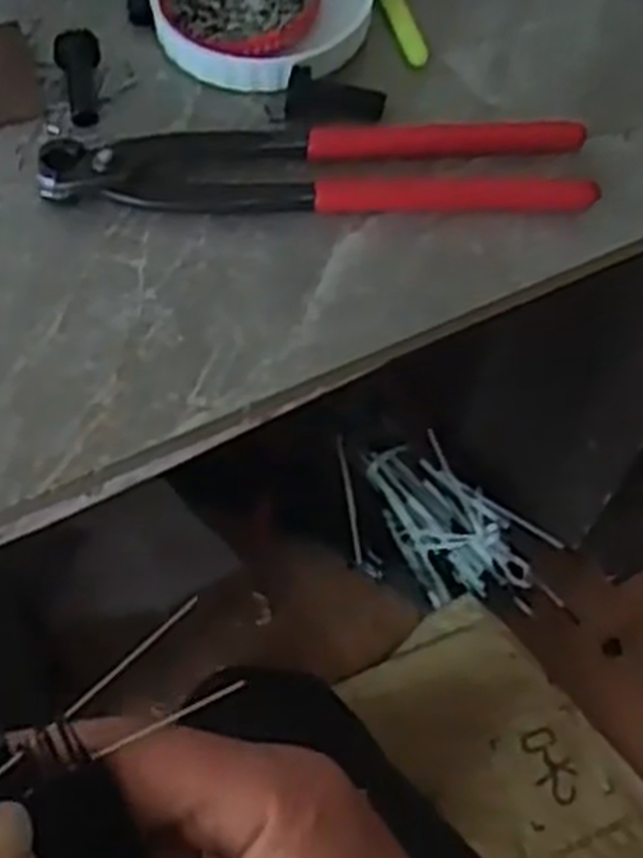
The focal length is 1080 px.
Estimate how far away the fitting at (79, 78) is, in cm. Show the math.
Edges: (77, 28), (77, 126)
Physical span across the line of sight ≈ 3.8 cm
Span in the image = 126 − 28 = 98 px
Distance = focal length × physical span / span in the image = 1080 × 3.8 / 98 = 41.9 cm
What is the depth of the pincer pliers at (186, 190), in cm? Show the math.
Edges: (36, 183), (596, 183)
Physical span across the line of sight ≈ 20.5 cm
Span in the image = 596 − 36 = 560 px
Distance = focal length × physical span / span in the image = 1080 × 20.5 / 560 = 39.5 cm
